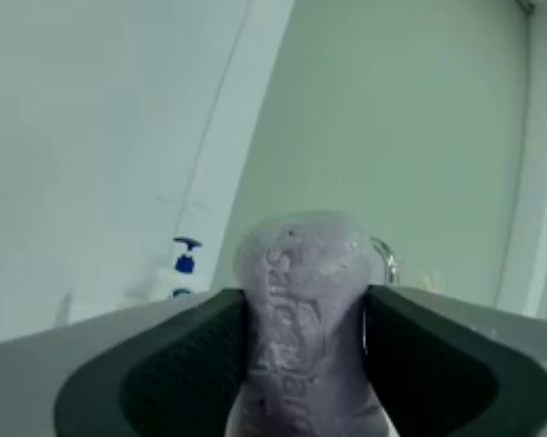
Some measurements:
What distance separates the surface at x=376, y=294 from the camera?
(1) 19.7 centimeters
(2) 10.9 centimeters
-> (2)
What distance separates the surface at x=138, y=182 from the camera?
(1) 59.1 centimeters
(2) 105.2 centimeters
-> (1)
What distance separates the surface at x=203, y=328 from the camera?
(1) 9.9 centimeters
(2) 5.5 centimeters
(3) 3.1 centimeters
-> (1)
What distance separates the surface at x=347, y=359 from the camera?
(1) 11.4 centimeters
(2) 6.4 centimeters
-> (1)
